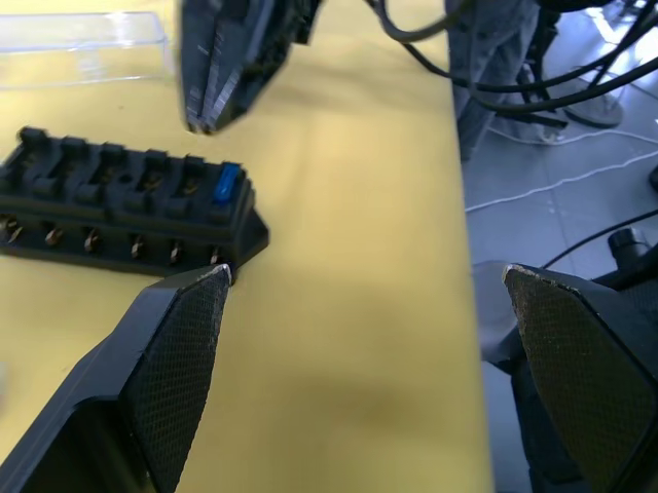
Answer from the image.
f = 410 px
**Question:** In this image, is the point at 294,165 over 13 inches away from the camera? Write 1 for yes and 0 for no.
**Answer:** 0

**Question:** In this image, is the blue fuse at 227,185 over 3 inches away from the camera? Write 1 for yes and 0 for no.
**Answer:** 1

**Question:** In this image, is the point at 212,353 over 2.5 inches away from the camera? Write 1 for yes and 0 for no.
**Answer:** 1

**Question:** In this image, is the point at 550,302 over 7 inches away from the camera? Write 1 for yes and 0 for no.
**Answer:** 0

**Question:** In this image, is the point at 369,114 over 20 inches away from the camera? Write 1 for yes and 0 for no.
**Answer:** 0

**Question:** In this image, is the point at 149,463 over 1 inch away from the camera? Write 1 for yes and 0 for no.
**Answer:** 1

